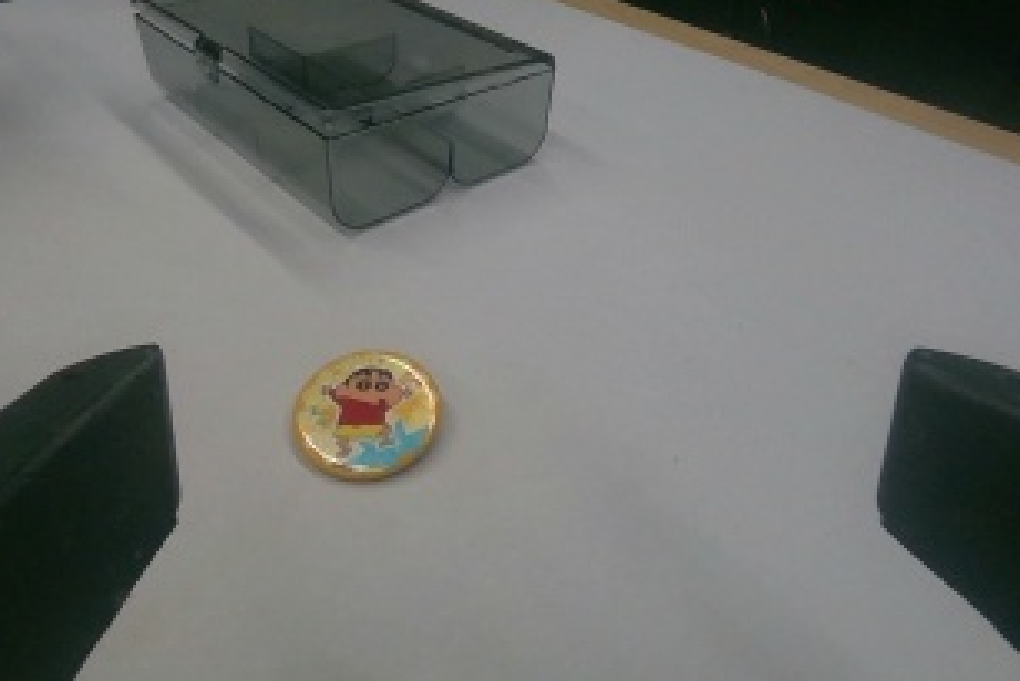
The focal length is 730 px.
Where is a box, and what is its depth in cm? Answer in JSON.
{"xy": [380, 101], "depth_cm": 27.3}
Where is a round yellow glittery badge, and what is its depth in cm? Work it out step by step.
Pixel: (370, 396)
Edge pixels: (294, 416), (436, 416)
Size in the image = 436 - 294 = 142 px
Physical size: about 4.2 cm
Depth = focal length * physical size / size in the image = 730 * 4.2 / 142 = 21.6 cm
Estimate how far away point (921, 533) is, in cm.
8.1
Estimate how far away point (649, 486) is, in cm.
20.3
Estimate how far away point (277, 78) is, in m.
0.287
